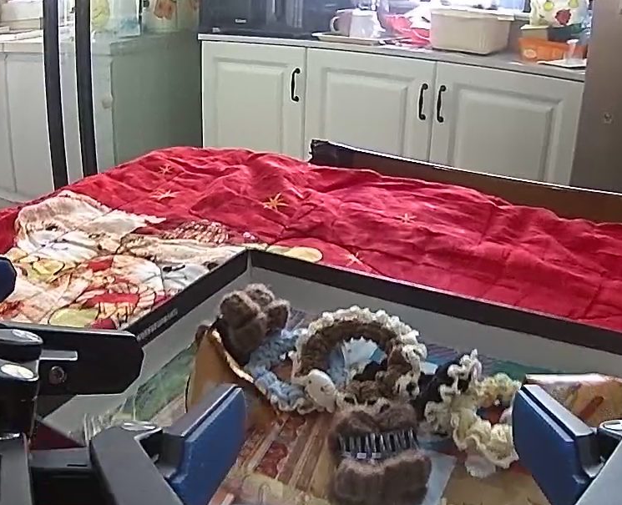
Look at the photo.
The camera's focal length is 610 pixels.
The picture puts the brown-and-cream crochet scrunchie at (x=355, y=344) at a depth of 35.3 cm.
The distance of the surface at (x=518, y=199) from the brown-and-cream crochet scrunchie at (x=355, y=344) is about 42.6 cm.
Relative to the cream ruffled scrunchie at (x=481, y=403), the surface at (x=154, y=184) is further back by 37.7 cm.
